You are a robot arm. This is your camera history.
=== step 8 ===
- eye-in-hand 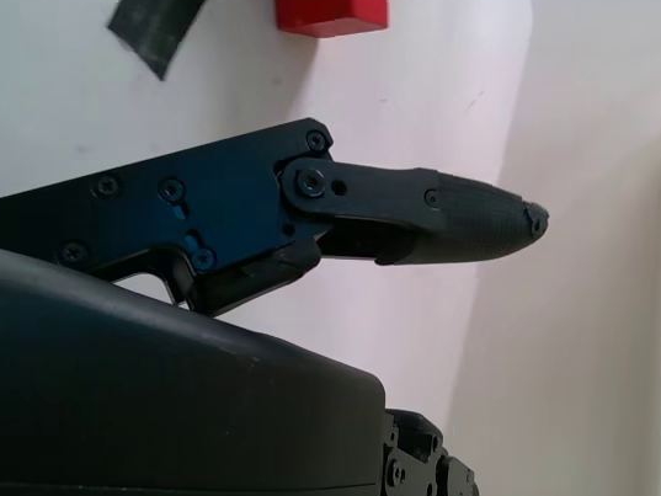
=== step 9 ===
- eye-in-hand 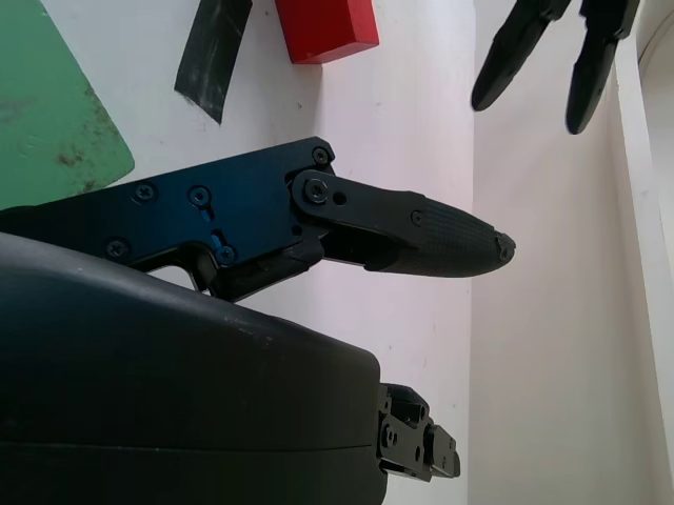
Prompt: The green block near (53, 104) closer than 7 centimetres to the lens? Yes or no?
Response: no

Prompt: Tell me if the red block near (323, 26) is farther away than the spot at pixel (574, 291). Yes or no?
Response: no

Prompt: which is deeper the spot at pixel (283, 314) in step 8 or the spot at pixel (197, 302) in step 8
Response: the spot at pixel (283, 314) in step 8

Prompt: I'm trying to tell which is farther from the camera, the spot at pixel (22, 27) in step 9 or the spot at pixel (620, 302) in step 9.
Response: the spot at pixel (620, 302) in step 9

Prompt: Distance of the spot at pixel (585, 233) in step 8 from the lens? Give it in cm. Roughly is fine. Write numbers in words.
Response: eighty-seven centimetres

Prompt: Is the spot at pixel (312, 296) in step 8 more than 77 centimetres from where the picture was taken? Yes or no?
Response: no

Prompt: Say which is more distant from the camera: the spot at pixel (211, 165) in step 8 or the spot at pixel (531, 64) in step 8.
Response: the spot at pixel (531, 64) in step 8

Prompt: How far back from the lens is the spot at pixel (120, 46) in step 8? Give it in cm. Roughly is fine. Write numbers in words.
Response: eighteen centimetres

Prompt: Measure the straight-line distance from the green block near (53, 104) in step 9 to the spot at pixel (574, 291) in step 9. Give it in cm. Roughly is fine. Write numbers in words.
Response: eighty-nine centimetres

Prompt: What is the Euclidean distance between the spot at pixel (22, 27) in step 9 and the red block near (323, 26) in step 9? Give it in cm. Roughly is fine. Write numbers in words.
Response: eighteen centimetres

